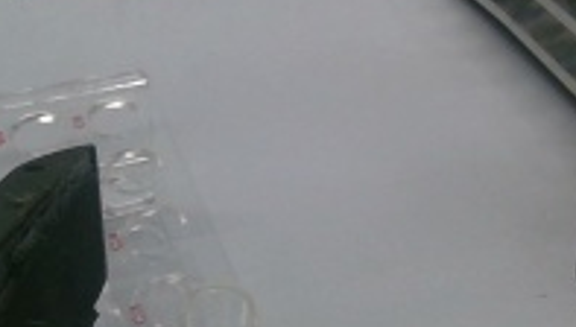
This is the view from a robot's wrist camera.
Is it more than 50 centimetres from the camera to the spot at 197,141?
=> no
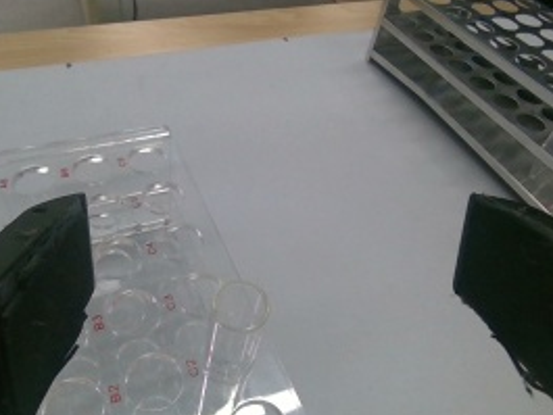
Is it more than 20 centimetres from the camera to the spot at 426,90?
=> yes
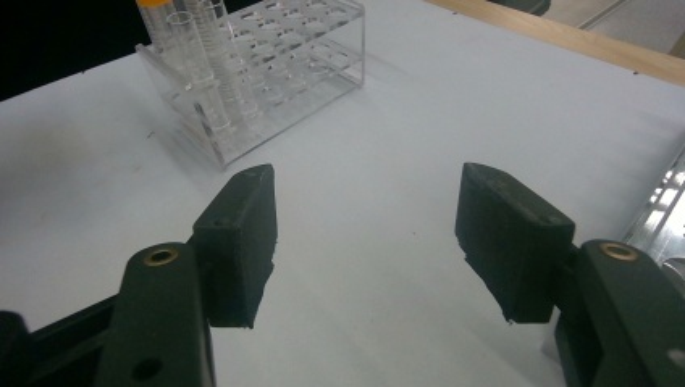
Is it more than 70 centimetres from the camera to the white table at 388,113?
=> no
